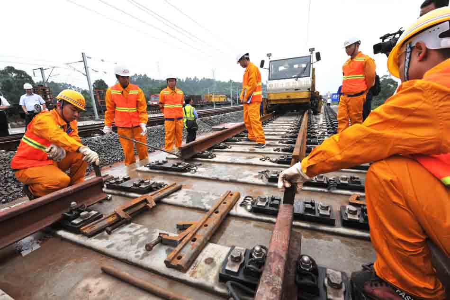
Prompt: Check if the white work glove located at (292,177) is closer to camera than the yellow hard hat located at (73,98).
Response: Yes

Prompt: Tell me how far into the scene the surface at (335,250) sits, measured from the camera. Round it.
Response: Measured from the camera, the surface at (335,250) is 155 cm away.

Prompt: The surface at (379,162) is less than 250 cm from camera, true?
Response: Yes

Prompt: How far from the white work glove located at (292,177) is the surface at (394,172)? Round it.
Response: The straight-line distance between the surface at (394,172) and the white work glove located at (292,177) is 50 cm.

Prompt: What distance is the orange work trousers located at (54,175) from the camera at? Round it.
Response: From the viewpoint of this photo, the orange work trousers located at (54,175) is 240 cm away.

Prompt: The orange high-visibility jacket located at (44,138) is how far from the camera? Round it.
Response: The orange high-visibility jacket located at (44,138) is at a depth of 244 cm.

